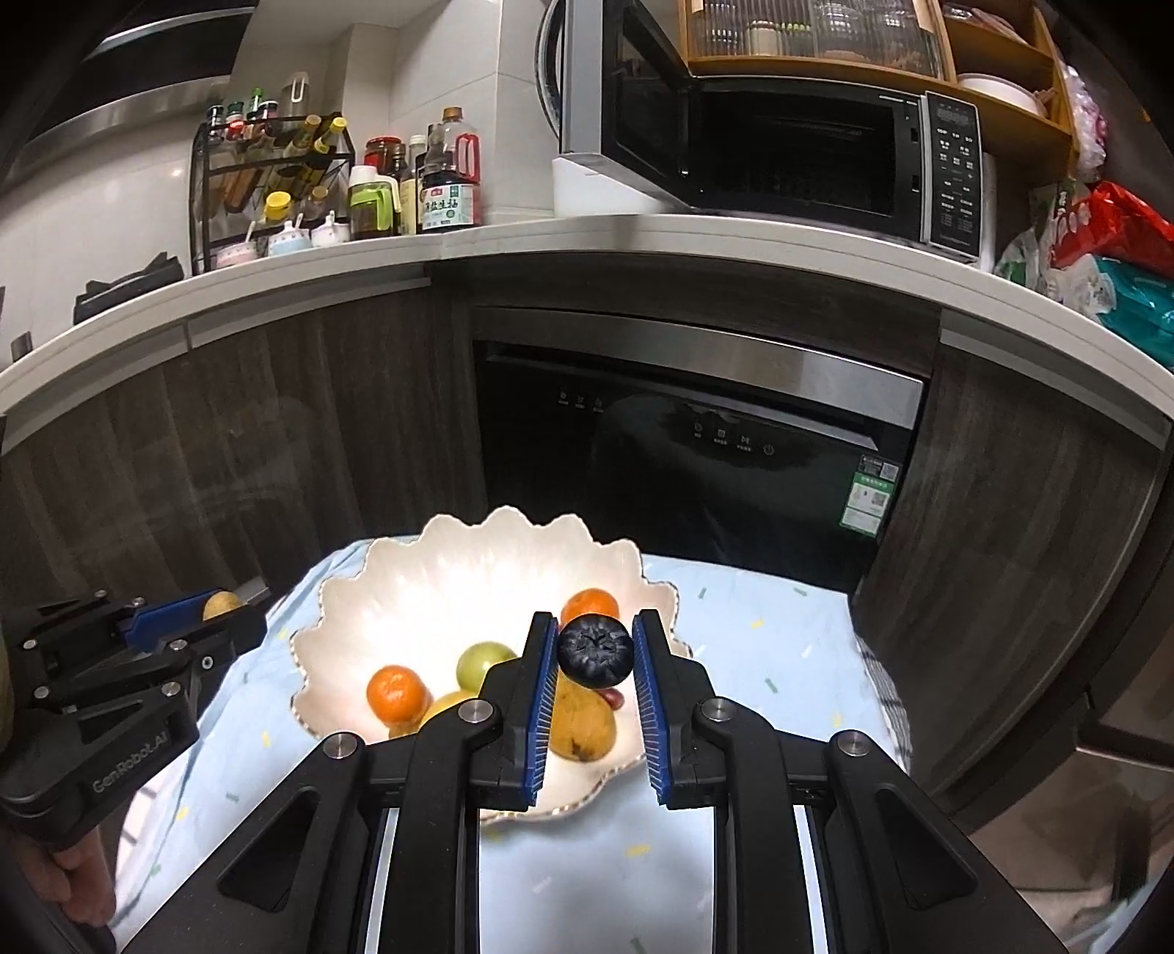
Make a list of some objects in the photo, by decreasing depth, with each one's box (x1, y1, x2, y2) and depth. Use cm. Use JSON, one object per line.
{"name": "soy sauce bottle", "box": [420, 106, 482, 233], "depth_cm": 55.8}
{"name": "white scalloped bowl", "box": [291, 507, 690, 820], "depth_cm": 36.8}
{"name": "green apple", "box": [456, 641, 517, 694], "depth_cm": 28.8}

